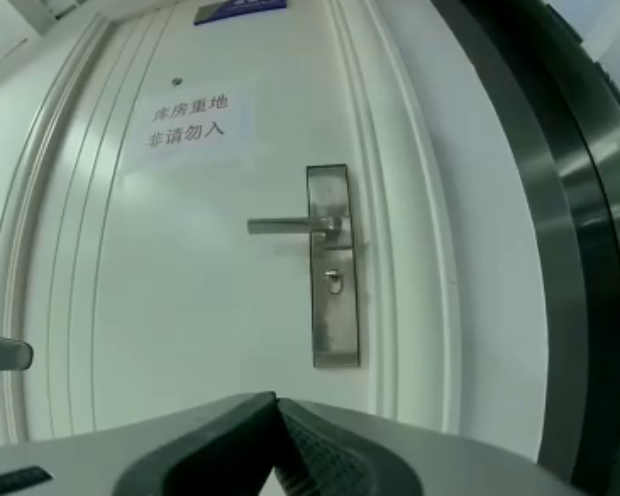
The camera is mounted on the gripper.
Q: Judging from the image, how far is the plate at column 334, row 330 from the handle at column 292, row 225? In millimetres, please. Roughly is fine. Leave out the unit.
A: 170
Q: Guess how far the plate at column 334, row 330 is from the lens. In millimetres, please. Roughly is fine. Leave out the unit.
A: 374
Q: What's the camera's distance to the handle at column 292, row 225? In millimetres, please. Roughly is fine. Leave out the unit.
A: 360
